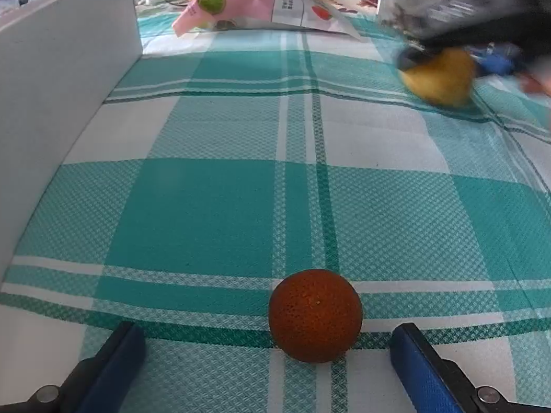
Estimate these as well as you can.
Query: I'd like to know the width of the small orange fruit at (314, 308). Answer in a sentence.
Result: The span of the small orange fruit at (314, 308) from edge to edge is 3.1 centimetres.
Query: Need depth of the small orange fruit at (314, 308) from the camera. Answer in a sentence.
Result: Along the camera's viewing axis, the small orange fruit at (314, 308) is 9.6 centimetres out.
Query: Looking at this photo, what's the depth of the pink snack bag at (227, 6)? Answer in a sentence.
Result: In this image, the depth of the pink snack bag at (227, 6) is roughly 29.3 centimetres.
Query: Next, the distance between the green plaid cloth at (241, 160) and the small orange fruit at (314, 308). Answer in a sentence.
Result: The actual distance between the green plaid cloth at (241, 160) and the small orange fruit at (314, 308) is close to 10.2 centimetres.
